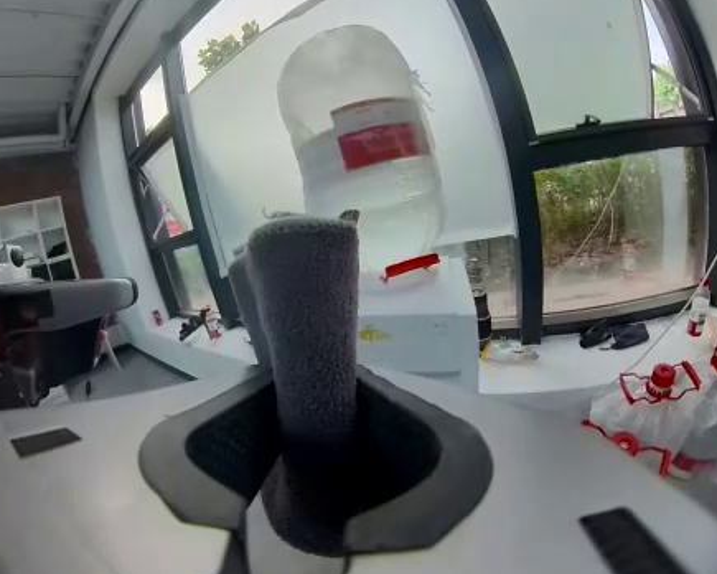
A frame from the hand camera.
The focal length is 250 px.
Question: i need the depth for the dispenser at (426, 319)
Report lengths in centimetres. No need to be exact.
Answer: That's 38 cm.

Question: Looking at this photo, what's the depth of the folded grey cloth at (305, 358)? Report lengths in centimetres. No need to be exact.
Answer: That's 8 cm.

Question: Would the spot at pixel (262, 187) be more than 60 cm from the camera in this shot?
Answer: Yes.

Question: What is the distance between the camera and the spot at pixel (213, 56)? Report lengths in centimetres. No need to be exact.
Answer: Maybe 93 cm.

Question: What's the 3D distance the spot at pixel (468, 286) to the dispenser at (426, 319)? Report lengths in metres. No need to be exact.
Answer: Approximately 0.11 m.

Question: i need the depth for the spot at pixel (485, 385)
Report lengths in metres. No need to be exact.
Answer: It's about 0.78 m away.

